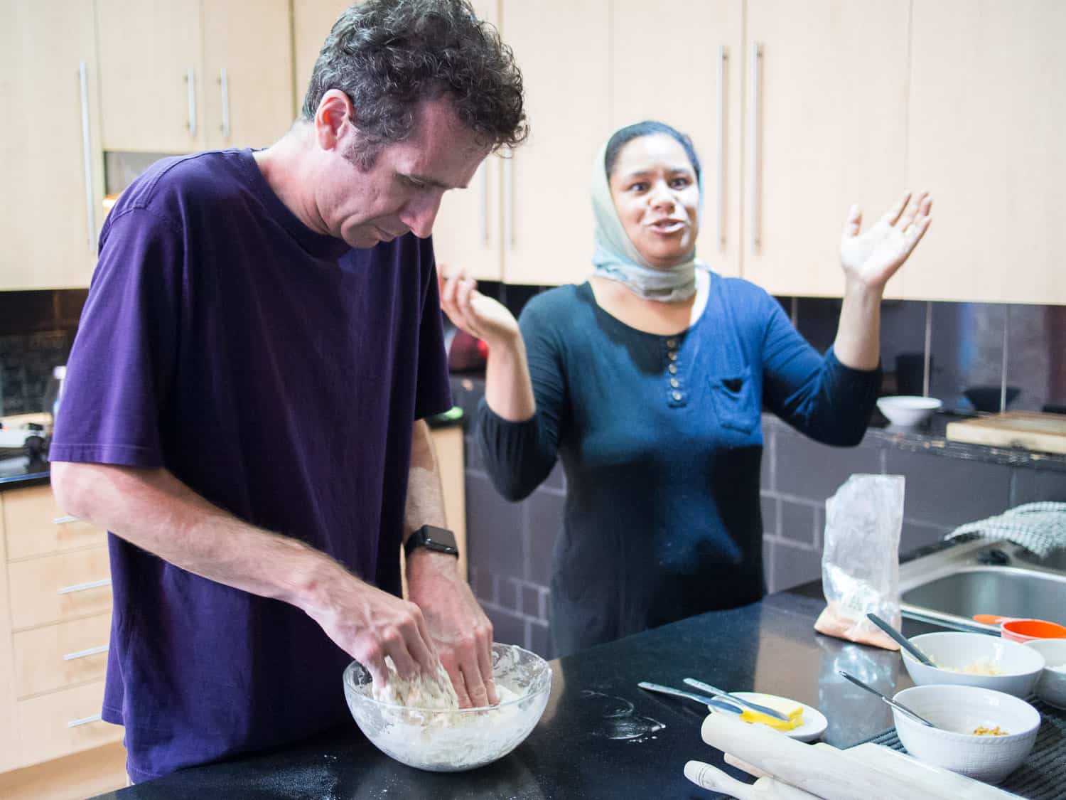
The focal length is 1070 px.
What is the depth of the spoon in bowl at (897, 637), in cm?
131.2
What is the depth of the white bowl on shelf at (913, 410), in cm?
239.6
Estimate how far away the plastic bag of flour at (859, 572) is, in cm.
151.9
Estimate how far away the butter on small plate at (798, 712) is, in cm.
120.9
